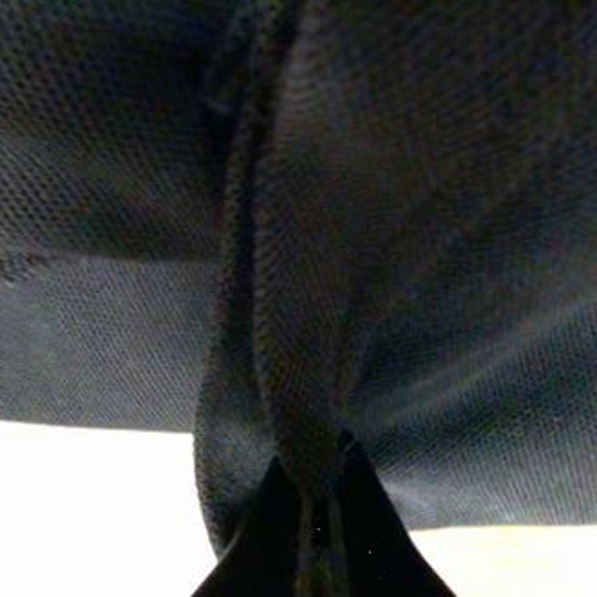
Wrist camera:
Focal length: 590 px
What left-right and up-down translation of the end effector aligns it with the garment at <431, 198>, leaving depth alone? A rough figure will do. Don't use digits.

two centimetres to the right, then five centimetres up

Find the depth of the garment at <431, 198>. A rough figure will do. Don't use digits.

eight centimetres

